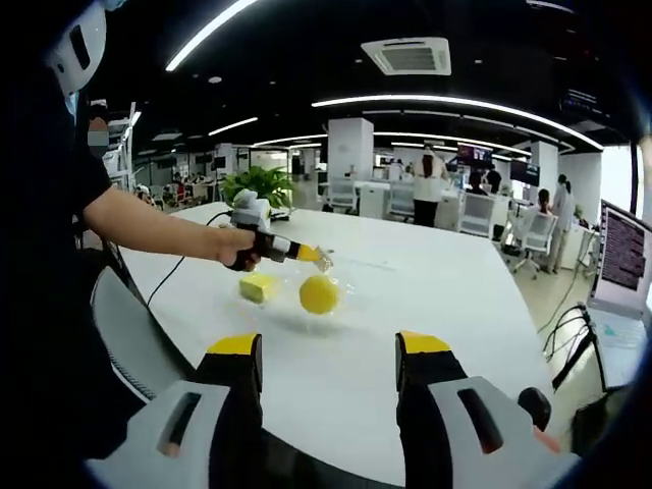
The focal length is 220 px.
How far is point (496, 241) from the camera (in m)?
3.035
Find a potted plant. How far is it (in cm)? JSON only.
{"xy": [272, 183], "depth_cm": 95.9}
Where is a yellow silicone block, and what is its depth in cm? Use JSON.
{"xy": [259, 287], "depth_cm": 48.3}
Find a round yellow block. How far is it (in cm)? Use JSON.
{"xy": [318, 292], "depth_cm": 38.1}
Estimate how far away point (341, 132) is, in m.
5.407
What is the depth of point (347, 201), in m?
3.689
